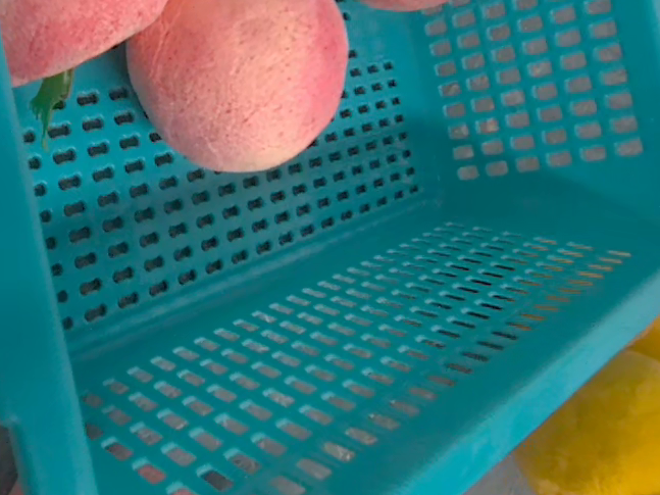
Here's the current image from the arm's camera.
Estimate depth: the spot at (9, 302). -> 10.8 cm
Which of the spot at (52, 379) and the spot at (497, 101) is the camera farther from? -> The spot at (497, 101)
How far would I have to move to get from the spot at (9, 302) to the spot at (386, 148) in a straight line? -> 29.3 cm
